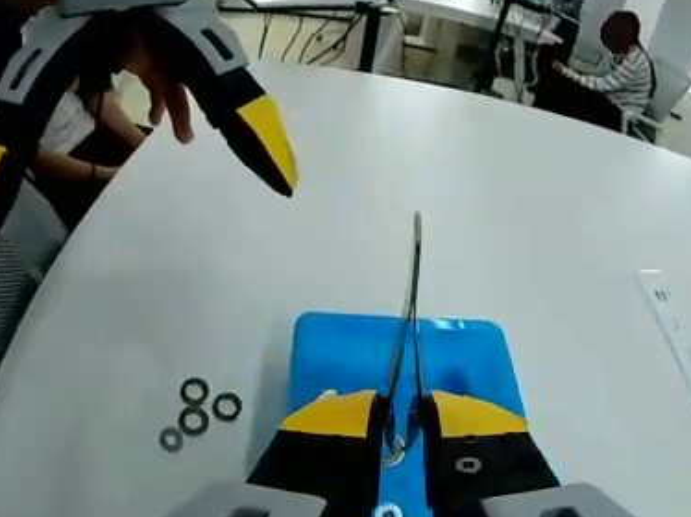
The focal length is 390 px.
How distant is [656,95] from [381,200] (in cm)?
222.7

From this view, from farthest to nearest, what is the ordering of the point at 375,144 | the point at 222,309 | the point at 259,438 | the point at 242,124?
1. the point at 375,144
2. the point at 222,309
3. the point at 259,438
4. the point at 242,124

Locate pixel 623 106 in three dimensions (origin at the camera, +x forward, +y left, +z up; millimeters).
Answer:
(1589, -1475, 803)

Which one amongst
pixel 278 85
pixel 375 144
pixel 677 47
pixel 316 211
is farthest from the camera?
pixel 677 47

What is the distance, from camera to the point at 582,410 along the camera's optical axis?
0.234 meters

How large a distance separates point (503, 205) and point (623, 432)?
0.895ft

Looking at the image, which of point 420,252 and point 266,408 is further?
point 420,252

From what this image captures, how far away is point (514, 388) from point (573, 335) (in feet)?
0.448

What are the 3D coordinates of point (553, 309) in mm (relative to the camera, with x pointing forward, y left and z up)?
(304, -178, -48)

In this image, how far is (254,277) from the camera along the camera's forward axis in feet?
0.971

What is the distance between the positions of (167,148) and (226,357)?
0.277m

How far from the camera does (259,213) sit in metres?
0.350

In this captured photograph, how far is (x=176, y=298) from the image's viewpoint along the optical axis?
273 millimetres

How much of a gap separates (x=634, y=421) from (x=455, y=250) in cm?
22.1

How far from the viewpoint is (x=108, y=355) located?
0.229 meters

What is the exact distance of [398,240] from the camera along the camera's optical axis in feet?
1.134

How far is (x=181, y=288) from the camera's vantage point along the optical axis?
10.99 inches

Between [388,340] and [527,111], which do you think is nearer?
[388,340]

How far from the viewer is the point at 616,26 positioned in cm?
142.8

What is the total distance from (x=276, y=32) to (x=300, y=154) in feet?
11.508

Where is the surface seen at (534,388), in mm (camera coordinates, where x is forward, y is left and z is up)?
(248, -133, -98)

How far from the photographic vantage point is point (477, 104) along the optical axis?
62.0cm
